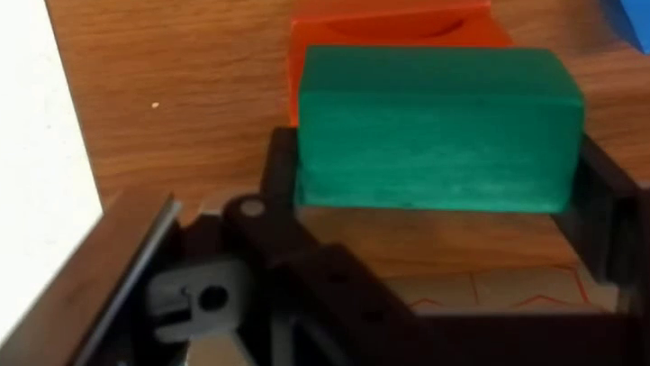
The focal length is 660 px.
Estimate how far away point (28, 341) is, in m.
0.086
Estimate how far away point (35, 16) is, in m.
1.060
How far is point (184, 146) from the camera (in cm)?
28.3
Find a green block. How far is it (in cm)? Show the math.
Location: (439, 127)
Edges: (299, 123), (581, 131)
Size in the image = sqrt((581 - 299)^2 + (131 - 123)^2) = 282 px
Actual size: about 6.0 cm
Distance from the camera = focal length * actual size / size in the image = 660 * 6.0 / 282 = 14.0 cm
